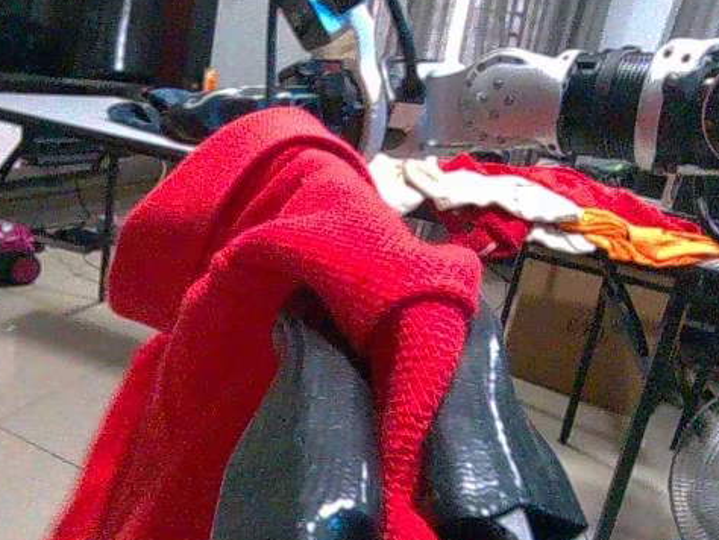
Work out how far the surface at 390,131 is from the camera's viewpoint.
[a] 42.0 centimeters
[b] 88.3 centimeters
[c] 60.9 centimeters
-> a
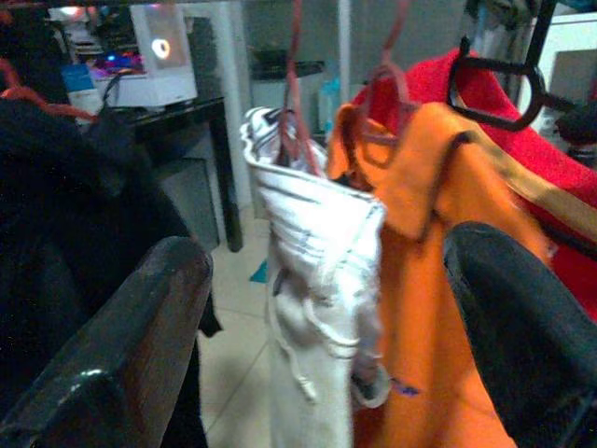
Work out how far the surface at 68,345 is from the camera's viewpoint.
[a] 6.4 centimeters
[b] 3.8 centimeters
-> a
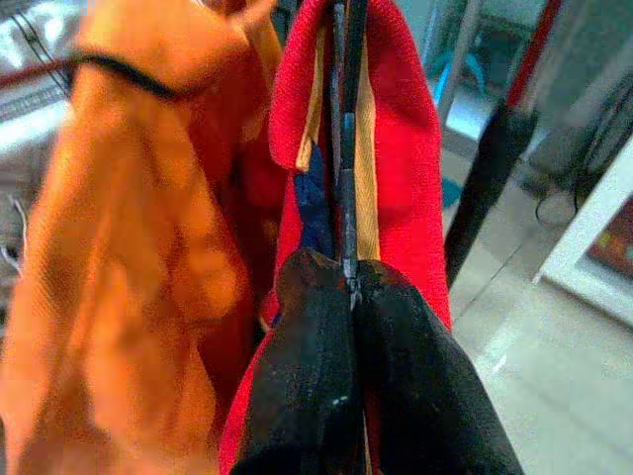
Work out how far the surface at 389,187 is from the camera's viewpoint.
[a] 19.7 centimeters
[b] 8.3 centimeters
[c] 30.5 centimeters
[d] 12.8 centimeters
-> d
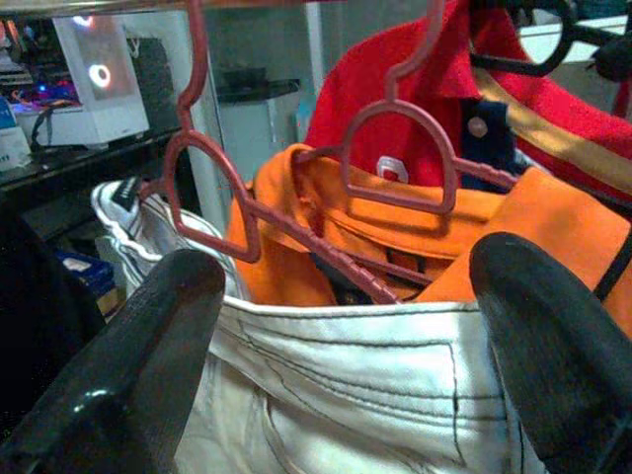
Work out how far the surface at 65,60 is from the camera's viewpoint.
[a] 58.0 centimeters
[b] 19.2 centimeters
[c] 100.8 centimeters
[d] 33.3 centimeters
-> c
